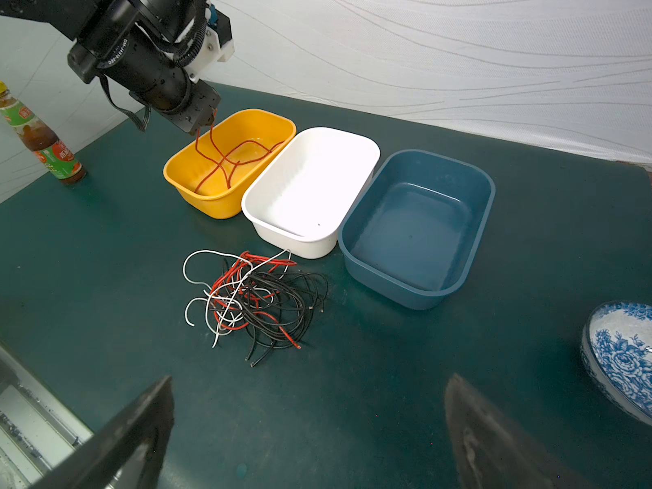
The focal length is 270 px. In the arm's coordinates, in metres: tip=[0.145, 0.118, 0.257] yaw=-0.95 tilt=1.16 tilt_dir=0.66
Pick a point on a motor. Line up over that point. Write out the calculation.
Motor: at (125, 47)
Going straight down, the gripper lands at: (328, 448)
Gap right in the image: about -0.173 m
Gap up in the image: about 0.279 m
Image right, in the arm's axes = (cos(yaw), sin(yaw)) = (cos(-0.95), sin(-0.95)) = (0.582, -0.813)
Image up, in the arm's axes = (-sin(yaw), cos(yaw)) = (0.813, 0.582)
Move = gap right * image right + gap up * image up = -0.173 * (0.582, -0.813) + 0.279 * (0.813, 0.582) = (0.126, 0.303) m
Target = tip + move = (0.145, 0.118) + (0.126, 0.303) = (0.271, 0.421) m
Distance to move = sqrt(0.126^2 + 0.303^2) = 0.328 m
Already lined up (within 0.02 m)? 0.328 >= 0.02, so no
